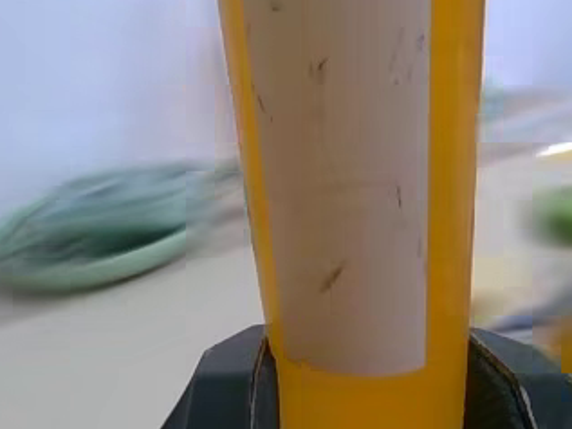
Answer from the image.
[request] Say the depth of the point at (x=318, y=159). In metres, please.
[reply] 0.074 m
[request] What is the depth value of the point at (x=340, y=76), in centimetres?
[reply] 7.1 cm
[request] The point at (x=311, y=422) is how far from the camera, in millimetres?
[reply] 87 mm
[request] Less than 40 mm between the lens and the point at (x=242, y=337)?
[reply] no
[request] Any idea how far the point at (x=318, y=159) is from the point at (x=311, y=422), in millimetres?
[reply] 34 mm
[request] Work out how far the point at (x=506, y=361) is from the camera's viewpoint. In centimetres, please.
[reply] 7.9 cm
